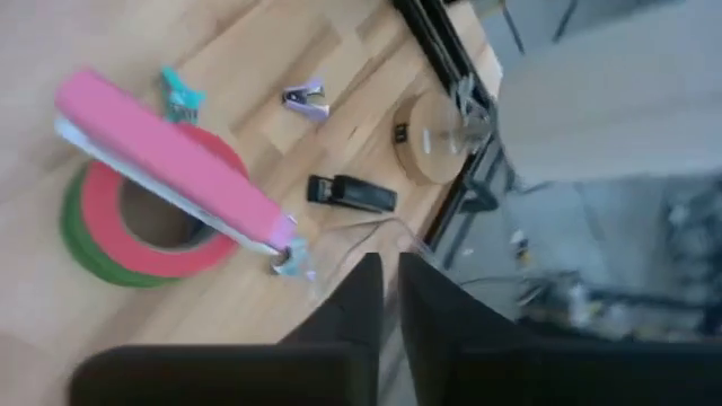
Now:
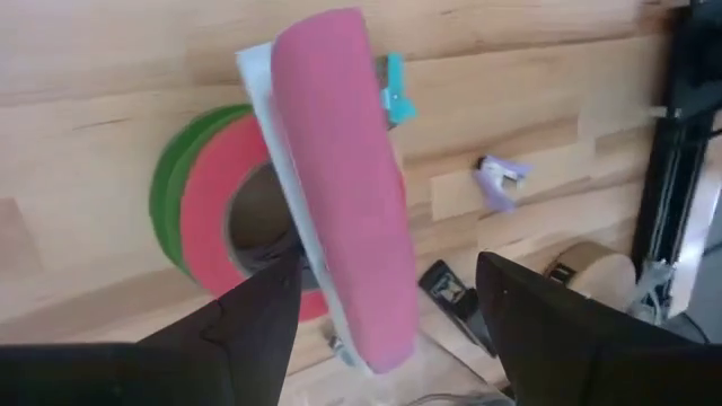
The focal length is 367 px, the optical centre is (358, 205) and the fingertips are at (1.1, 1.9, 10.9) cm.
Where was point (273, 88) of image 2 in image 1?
[85, 135]
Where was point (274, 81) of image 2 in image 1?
[83, 131]
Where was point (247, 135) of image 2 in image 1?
[102, 170]
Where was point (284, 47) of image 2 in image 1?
[70, 112]
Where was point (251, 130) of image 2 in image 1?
[101, 167]
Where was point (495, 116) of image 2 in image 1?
[273, 61]
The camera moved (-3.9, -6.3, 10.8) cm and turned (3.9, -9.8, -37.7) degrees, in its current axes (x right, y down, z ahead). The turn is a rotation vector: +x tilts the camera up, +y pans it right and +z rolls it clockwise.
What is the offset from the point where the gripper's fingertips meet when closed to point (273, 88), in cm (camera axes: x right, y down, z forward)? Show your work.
In image 1: (85, 135)
Lens distortion: too large to triangulate
Estimated depth ≈ 9.9 cm
Right of the camera = (x - centre x) × depth / focal length = (273 - 358) × 9.9 / 367 = -2.3 cm
Down from the camera = (y - centre y) × depth / focal length = (88 - 205) × 9.9 / 367 = -3.2 cm
From the fingertips = (right, down, depth) - fingertips = (-2.3, -3.2, 9.9) - (1.1, 1.9, 10.9) = (-3.4, -5.1, -1.0) cm
Between the fingers? no
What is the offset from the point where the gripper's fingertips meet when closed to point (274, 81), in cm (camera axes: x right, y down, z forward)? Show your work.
In image 1: (83, 131)
Lens distortion: small, but there's too little parallax to triangulate reliably
Estimated depth ≈ 9.7 cm
Right of the camera = (x - centre x) × depth / focal length = (274 - 358) × 9.7 / 367 = -2.2 cm
Down from the camera = (y - centre y) × depth / focal length = (81 - 205) × 9.7 / 367 = -3.3 cm
From the fingertips = (right, down, depth) - fingertips = (-2.2, -3.3, 9.7) - (1.1, 1.9, 10.9) = (-3.3, -5.2, -1.2) cm
Between the fingers? no
